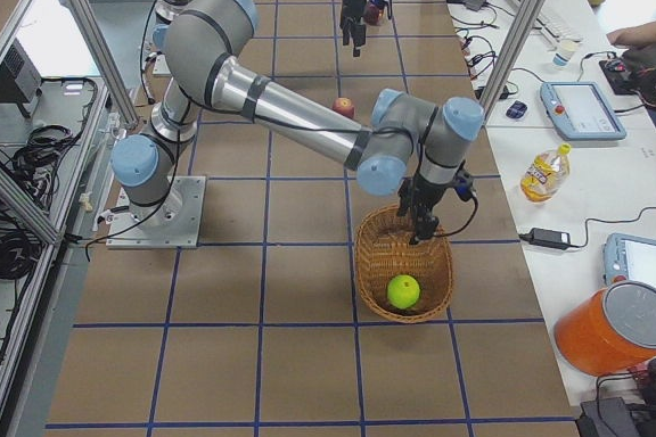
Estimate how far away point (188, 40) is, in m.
0.696
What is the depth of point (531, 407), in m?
0.958
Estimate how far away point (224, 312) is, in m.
1.084
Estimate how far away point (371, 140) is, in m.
0.708
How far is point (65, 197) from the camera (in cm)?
211.3
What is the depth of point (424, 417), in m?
0.952
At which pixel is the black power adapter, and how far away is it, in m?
(547, 238), 1.256 m
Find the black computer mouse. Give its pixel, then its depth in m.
(518, 109), 1.532 m
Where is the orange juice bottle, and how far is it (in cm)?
(547, 175), 125.9 cm
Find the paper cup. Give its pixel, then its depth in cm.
(566, 48), 163.0 cm
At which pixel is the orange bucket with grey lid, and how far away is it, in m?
(623, 326), 0.920 m
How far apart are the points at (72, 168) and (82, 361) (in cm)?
153.8
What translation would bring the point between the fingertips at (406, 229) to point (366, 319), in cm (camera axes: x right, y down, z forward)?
-8.6, 22.4, 6.4
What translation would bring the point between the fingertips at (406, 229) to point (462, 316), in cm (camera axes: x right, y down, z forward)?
16.1, 21.8, 6.6
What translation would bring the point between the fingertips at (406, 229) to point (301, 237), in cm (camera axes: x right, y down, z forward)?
-25.3, 0.7, 19.0
